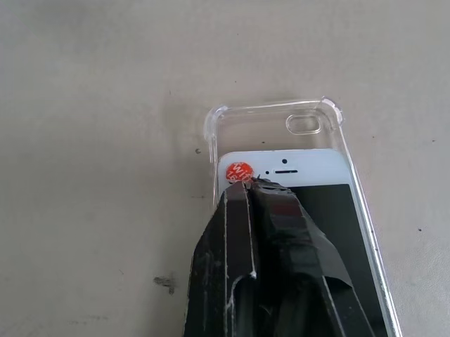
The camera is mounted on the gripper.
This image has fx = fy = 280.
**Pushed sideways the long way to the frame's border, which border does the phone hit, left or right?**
Left

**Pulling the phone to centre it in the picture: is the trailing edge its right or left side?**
Right

